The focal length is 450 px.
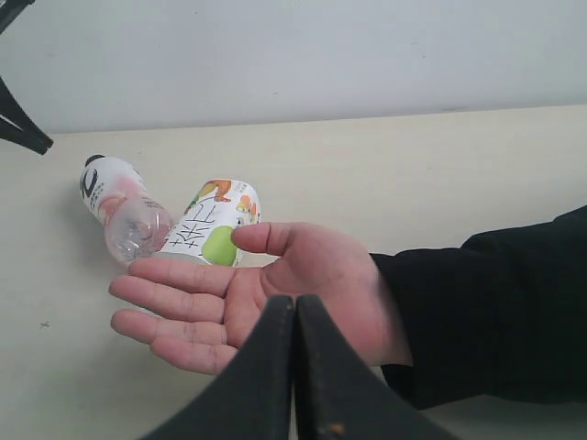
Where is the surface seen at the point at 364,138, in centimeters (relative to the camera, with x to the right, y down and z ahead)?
(9.8, -8.5, 60.8)

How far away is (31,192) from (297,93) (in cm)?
38.2

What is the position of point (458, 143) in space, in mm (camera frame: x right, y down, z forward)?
(210, -74, 574)

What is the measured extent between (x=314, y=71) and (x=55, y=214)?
1.246 feet

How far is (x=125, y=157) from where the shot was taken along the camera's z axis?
25.34 inches

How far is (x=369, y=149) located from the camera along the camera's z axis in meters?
0.586

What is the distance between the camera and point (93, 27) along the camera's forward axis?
0.610m

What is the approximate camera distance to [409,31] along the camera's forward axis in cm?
58.0

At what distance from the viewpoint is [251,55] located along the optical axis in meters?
0.618

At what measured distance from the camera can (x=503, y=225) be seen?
44.8 centimetres

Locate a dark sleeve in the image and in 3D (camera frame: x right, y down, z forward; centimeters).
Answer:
(494, 313), at (10.1, 5.5, 22.7)

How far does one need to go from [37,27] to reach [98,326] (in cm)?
44.3

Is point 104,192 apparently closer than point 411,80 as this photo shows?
Yes

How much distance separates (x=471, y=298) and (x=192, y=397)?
220 mm

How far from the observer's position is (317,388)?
75 millimetres

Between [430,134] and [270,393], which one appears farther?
[430,134]

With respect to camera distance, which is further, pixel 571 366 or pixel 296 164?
pixel 296 164

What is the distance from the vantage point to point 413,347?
22.9 centimetres
